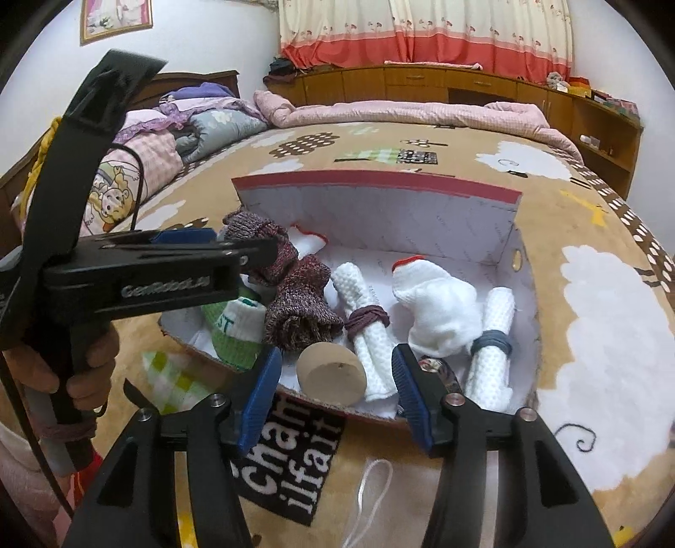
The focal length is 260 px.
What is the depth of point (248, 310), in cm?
16.8
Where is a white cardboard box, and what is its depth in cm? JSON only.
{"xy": [380, 202], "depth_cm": 21.7}
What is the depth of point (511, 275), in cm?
18.0
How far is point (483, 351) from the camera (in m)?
0.147
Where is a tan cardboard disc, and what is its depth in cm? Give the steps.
Location: (331, 377)
Edge pixels: (296, 374), (365, 374)
Apparent size = 365 - 296 = 69 px
Actual size: about 4.1 cm
Distance from the camera = focal length * actual size / apparent size = 260 * 4.1 / 69 = 15.4 cm
